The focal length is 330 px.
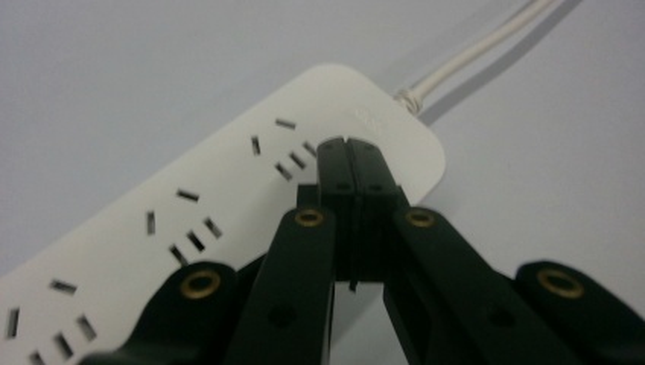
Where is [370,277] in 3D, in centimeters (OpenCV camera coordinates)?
(1.3, 2.5, 8.8)

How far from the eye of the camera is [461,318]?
51 mm

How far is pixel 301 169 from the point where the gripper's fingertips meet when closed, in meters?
0.019

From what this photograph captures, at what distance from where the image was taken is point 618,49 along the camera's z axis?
19.8 cm

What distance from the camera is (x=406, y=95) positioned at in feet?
0.476

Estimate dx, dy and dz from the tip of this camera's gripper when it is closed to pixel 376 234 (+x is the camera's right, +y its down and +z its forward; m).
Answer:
(0.004, 0.011, -0.027)

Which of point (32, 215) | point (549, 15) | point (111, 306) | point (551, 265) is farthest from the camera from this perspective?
point (549, 15)

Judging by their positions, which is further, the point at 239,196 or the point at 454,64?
the point at 454,64

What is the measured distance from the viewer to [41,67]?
169mm

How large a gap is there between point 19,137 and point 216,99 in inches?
3.55

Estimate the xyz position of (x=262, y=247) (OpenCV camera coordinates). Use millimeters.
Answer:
(-19, 20, 104)

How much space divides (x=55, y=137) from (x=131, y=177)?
44 millimetres

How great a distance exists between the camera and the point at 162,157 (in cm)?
15.0

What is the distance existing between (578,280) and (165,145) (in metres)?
0.156

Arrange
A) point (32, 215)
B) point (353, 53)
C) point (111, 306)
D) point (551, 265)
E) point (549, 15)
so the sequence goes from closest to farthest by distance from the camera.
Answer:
point (551, 265) → point (111, 306) → point (32, 215) → point (353, 53) → point (549, 15)

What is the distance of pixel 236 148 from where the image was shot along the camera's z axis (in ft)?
0.389

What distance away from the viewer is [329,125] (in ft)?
0.411

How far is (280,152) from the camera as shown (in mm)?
119

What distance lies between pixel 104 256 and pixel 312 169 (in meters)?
0.070

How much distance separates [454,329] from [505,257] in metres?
0.104

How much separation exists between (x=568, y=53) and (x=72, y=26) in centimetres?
28.5

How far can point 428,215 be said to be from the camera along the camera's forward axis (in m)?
0.079

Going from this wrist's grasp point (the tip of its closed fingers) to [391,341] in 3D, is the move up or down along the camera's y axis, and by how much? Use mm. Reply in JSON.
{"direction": "down", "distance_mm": 57}

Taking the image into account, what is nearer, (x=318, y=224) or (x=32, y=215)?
(x=318, y=224)

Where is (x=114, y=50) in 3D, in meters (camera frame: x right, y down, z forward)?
(-0.112, -0.071, 0.176)

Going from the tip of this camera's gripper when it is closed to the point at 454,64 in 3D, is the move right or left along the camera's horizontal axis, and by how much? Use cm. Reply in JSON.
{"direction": "right", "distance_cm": 5.2}
